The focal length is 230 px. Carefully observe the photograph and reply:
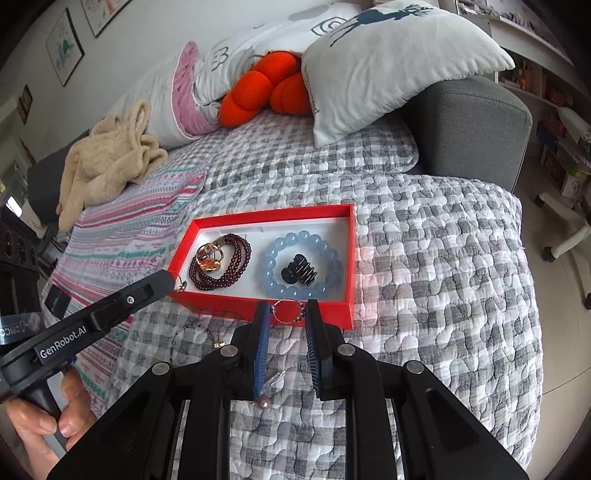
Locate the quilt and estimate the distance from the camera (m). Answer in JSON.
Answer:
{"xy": [424, 295], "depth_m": 0.176}

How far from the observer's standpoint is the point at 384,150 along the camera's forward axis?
34.3 cm

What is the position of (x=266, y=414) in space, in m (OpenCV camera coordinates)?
(-0.019, 0.139, 0.153)

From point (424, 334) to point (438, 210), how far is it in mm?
148

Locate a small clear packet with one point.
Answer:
[273, 380]

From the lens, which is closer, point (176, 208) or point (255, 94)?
point (176, 208)

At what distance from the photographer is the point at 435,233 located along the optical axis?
0.682 feet

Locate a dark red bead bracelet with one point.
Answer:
[221, 273]

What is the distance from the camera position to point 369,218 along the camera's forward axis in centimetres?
24.9

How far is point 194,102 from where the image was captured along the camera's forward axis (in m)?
0.692

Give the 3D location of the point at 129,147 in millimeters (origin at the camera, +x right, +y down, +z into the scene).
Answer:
(-602, -387, 636)

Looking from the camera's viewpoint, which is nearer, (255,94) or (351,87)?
(351,87)

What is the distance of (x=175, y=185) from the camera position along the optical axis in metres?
0.571

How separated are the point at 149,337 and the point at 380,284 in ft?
0.903

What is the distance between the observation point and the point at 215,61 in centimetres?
61.5

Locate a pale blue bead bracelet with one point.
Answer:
(273, 266)

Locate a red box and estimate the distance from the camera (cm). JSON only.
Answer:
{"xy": [350, 253], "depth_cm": 16.0}

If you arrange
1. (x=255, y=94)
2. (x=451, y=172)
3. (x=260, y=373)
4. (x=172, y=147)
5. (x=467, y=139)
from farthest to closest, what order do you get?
(x=172, y=147)
(x=255, y=94)
(x=451, y=172)
(x=467, y=139)
(x=260, y=373)

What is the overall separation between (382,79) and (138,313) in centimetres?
50.4

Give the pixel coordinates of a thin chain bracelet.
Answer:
(192, 332)

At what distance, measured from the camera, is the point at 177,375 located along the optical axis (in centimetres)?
6.4

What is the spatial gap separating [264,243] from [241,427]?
176 mm

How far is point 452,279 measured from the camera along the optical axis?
17.5 centimetres
